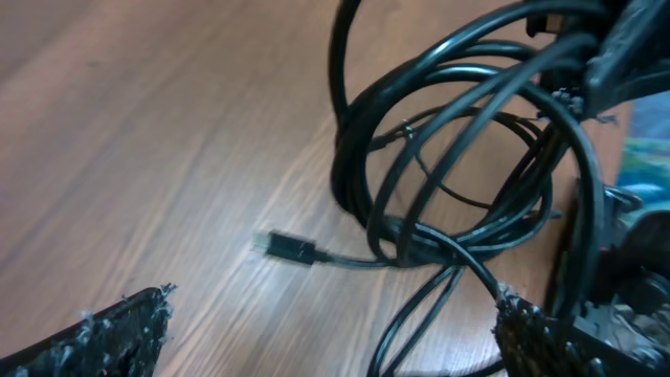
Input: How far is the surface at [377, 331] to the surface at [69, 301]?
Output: They're about 13.4 inches apart.
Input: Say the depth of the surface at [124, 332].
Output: Its depth is about 3.0 inches.
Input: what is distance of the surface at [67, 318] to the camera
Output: Somewhere near 14.1 inches.
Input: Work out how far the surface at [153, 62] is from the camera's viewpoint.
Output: Roughly 18.5 inches.
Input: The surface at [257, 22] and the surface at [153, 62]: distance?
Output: Just about 6.3 inches.
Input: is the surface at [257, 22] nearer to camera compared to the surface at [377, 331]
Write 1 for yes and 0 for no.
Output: 0
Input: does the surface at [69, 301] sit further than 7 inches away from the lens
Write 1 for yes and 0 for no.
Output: 1
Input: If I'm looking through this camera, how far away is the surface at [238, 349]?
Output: Looks like 14.6 inches.
